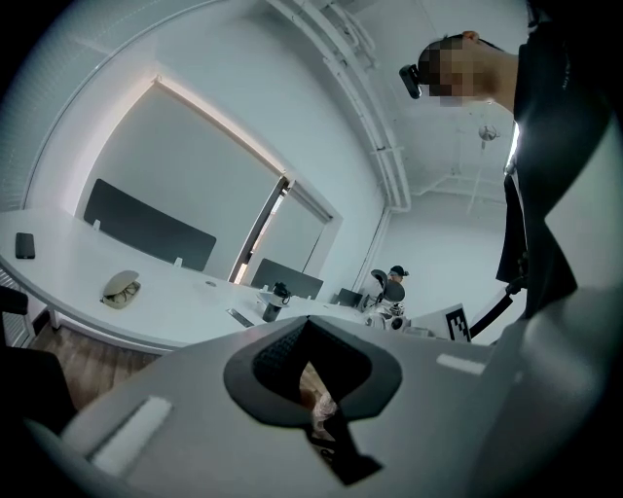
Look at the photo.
In terms of depth, which comes first from the camera: the spot at x=305, y=163 or the spot at x=397, y=139?
spot at x=305, y=163

What's the depth to the spot at x=242, y=145? Report lengths in metres.
0.93

Along the viewing direction, how far away is the spot at x=374, y=219? Report lengths in metres.
2.42

Tell me how far into the scene the spot at x=322, y=121 sits, measured from the camera. Report lengths in metres.
1.21

